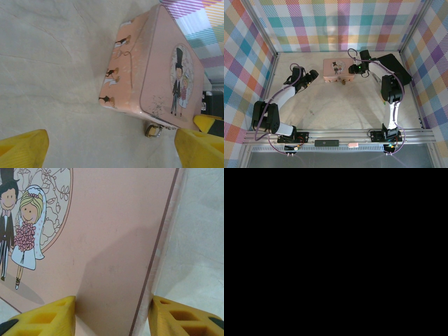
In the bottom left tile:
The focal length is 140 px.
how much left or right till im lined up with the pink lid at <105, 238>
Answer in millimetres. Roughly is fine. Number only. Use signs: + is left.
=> 4
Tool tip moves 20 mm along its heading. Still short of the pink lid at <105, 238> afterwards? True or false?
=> false
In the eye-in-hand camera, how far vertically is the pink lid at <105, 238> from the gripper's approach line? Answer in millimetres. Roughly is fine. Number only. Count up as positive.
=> 45
